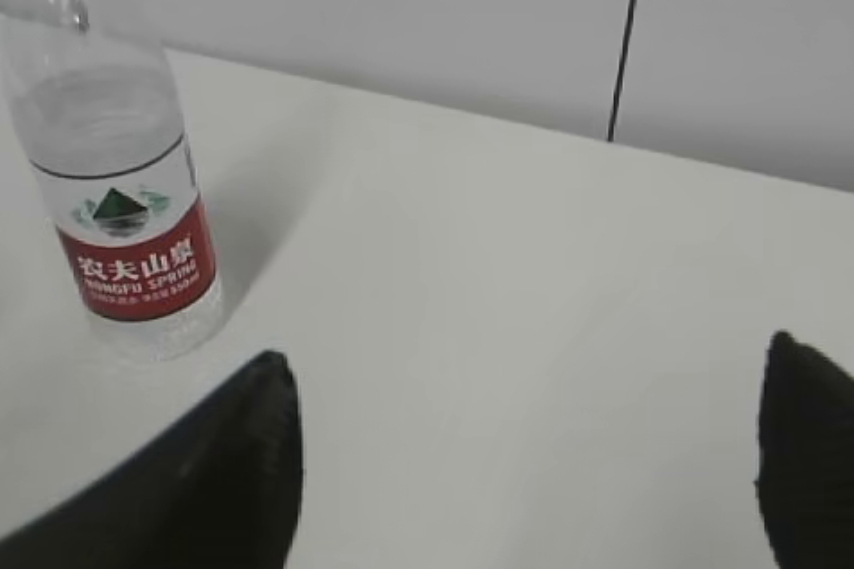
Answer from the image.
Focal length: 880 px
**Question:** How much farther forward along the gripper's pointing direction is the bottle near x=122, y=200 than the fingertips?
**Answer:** Still 0.247 m.

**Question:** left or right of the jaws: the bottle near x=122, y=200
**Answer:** Left, that's it.

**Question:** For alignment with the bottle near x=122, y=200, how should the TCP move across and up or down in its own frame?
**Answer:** Move 0.167 m left and 0.073 m down.

